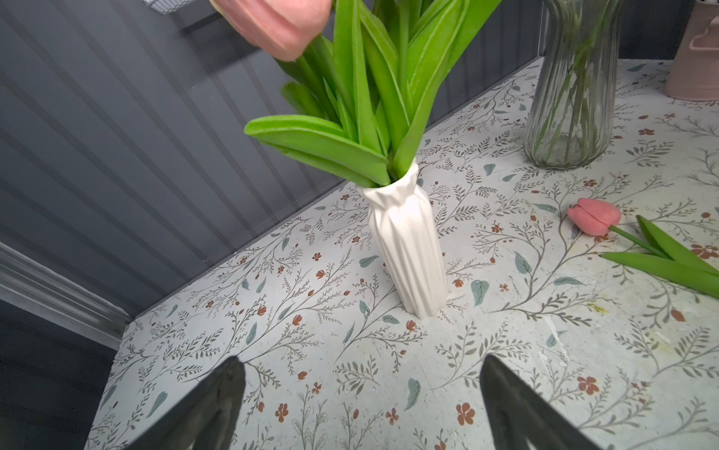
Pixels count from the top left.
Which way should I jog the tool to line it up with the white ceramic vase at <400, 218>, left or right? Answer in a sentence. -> Measured against the claw, the white ceramic vase at <400, 218> lies right.
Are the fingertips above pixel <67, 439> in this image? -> Yes.
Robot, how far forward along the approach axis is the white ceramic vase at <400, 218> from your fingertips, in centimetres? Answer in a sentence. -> The fingertips would draw even with the white ceramic vase at <400, 218> after a forward move of 12.4 cm.
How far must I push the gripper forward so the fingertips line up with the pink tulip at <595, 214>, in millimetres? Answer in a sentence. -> The axial distance from the jaws to the pink tulip at <595, 214> is 189 mm.
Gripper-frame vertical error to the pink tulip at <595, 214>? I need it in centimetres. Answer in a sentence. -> The TCP, moving up or down in the gripper's frame to center on the pink tulip at <595, 214>, needs to go 2.8 cm down.
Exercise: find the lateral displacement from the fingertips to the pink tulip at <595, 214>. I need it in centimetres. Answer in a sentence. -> Relative to the jaws, the side-to-side position of the pink tulip at <595, 214> is 26.0 cm right.
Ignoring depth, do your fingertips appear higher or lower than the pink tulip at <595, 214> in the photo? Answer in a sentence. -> In the photo, the fingertips appear lower than the pink tulip at <595, 214>.
